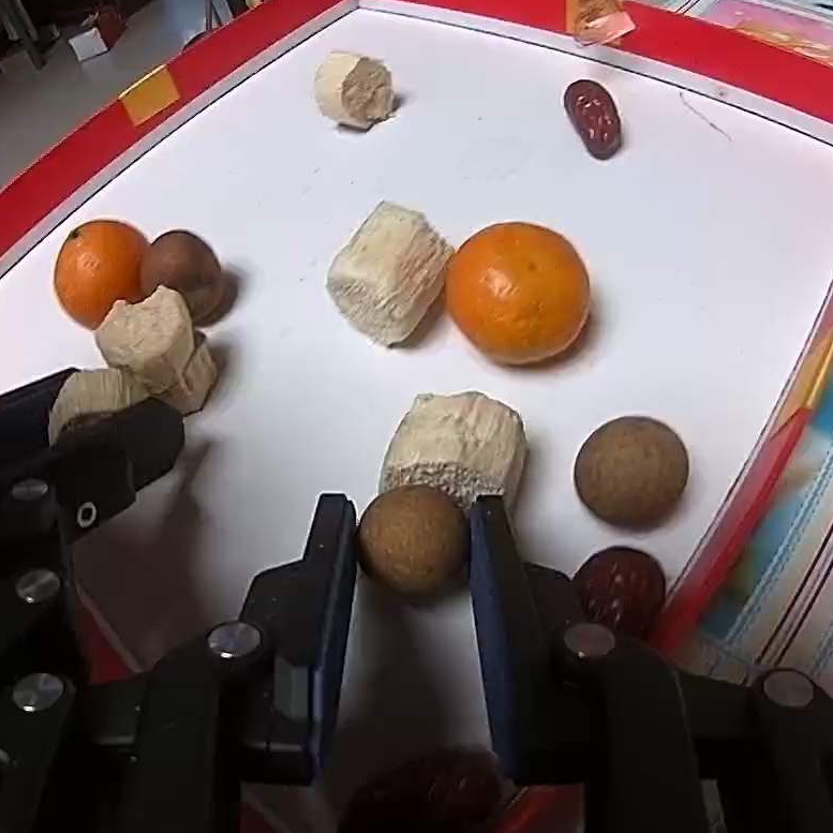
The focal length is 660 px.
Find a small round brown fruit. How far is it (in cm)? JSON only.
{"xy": [629, 472], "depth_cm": 11.9}
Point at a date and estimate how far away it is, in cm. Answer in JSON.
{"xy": [593, 114], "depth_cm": 19.5}
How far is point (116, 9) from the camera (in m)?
2.930
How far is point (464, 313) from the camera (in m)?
0.145
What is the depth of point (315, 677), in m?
0.073
